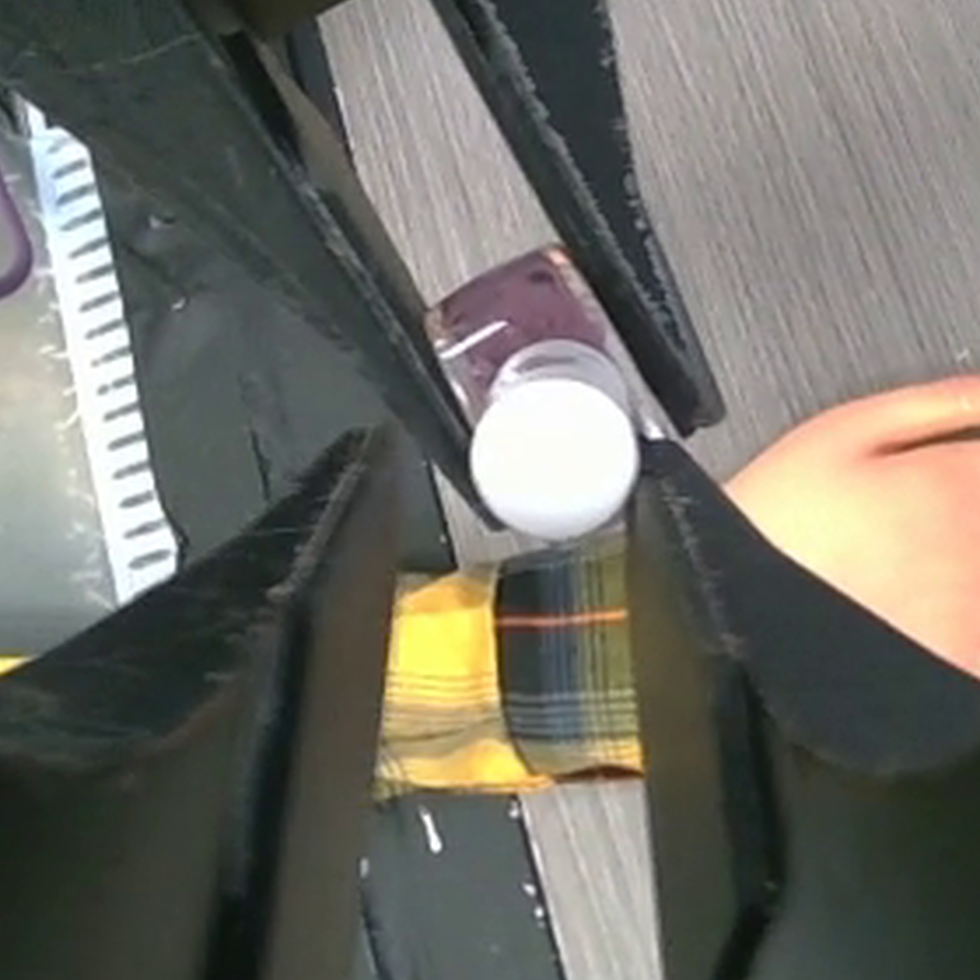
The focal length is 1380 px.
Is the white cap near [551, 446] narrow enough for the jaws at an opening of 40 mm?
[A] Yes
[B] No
[A] Yes

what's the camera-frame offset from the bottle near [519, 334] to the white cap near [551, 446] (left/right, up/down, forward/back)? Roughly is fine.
3 mm right / 10 mm down / 34 mm back

